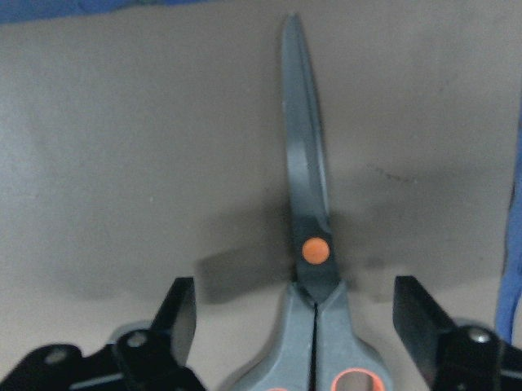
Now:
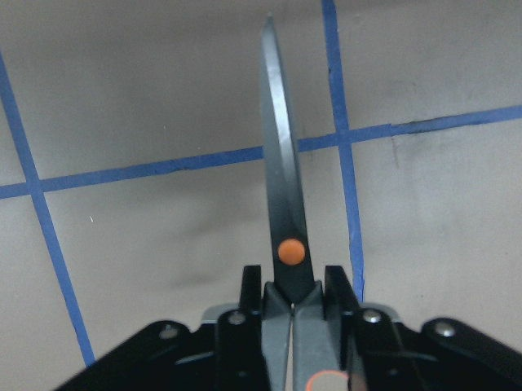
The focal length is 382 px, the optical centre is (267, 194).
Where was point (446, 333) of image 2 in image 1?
on the gripper
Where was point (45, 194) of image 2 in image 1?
out of view
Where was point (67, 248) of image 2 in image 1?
out of view
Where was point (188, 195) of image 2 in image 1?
[165, 75]
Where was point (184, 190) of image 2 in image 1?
[155, 62]
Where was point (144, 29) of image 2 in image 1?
out of view
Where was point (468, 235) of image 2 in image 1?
out of view
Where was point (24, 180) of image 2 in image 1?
out of view
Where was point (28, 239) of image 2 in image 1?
out of view
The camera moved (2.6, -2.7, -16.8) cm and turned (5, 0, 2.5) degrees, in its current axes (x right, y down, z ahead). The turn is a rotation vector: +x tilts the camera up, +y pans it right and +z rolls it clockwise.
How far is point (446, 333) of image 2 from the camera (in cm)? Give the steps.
Same point in image 1: it moves with the camera, so can't triangulate
Depth by eye ~ 10.2 cm
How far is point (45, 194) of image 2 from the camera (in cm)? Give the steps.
Same point in image 1: out of view, so can't triangulate
Depth by eye ~ 29.3 cm
